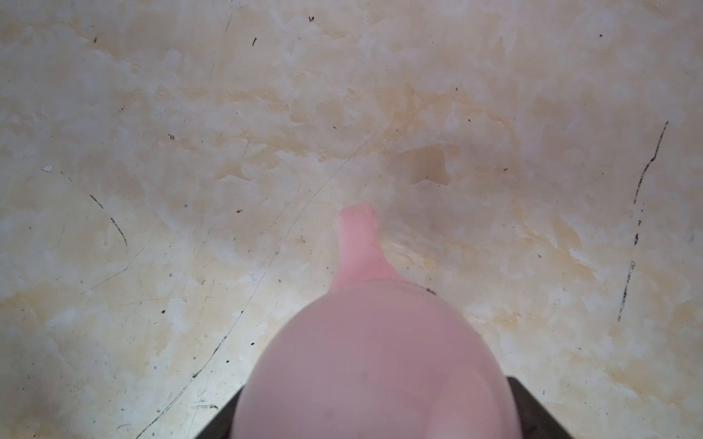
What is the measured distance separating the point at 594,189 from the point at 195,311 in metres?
0.309

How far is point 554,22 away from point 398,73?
0.414 ft

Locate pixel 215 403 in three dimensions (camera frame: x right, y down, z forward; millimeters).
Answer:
(-98, 126, 238)

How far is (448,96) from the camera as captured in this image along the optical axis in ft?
0.791

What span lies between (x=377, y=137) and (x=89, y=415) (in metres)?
0.288

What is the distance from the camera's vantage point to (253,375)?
0.077 metres

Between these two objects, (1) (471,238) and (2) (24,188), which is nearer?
(1) (471,238)

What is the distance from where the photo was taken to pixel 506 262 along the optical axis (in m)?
0.225

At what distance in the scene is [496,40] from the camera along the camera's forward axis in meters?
0.241

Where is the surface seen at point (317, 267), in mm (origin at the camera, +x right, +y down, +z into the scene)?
(-24, 34, 240)

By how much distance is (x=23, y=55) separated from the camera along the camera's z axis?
27.9cm

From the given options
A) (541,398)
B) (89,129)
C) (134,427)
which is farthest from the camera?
(89,129)

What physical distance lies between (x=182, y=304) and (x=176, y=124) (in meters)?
0.129

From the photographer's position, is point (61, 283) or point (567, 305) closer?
point (567, 305)

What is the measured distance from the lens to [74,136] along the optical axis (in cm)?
26.8

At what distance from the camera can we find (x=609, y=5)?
0.771 ft

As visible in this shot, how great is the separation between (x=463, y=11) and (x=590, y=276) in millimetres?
211

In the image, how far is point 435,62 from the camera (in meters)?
0.245

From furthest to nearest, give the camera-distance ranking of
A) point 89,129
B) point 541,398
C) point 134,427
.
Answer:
point 89,129
point 134,427
point 541,398

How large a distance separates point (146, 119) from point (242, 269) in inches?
5.29

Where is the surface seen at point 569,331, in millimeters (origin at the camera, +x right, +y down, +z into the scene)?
(158, 75, 216)

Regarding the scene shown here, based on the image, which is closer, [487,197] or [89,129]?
[487,197]

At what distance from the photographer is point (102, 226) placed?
0.259 metres
